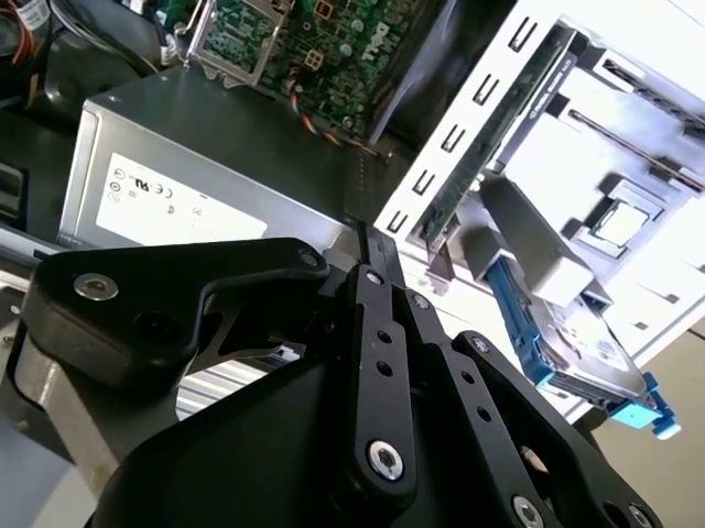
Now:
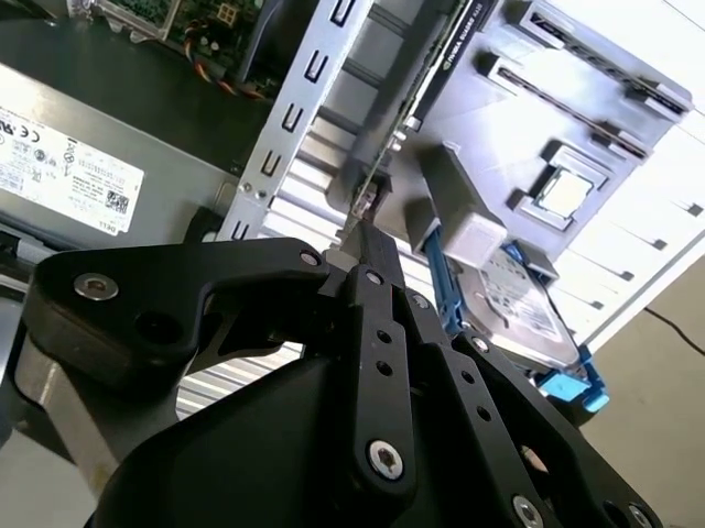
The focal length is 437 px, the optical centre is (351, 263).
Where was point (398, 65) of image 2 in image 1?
hidden
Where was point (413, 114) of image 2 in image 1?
[497, 159]
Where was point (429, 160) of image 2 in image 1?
[491, 192]
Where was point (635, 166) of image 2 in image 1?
[688, 198]
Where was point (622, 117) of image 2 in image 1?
[680, 152]
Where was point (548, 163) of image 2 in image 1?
[606, 195]
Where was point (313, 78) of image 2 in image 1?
[448, 149]
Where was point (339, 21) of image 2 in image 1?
[480, 100]
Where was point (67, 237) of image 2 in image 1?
hidden
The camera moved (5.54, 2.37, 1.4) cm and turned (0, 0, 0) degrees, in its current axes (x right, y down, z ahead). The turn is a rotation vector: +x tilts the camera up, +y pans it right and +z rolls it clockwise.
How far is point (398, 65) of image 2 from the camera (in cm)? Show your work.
Same point in image 1: hidden, so can't triangulate
Depth by eye ≈ 32.3 cm
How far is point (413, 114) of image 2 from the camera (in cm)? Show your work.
Same point in image 1: (497, 159)
Lens distortion: small
With the camera's turn undone = (497, 159) rotated by (0, 0, 0) degrees = (497, 159)
Parallax in x = 497 − 413 = 84 px
Pixels from centre = 497 − 351 = 146 px
Depth = (focal length × move right − pixels from centre × move ahead) / parallax = (437 × 5.54 − 146 × 1.4) / 84 = (2420.98 − 204.4) / 84 = 2216.58 / 84 = 26.4 cm
